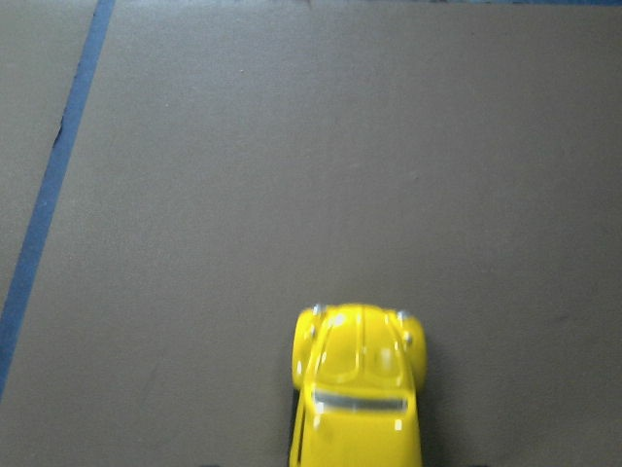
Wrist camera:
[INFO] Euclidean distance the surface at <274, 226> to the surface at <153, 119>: 87 millimetres.
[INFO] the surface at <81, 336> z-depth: 188 millimetres.
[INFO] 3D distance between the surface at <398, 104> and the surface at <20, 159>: 189 millimetres.
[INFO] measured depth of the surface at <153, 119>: 228 millimetres.
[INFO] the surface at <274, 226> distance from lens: 203 millimetres.
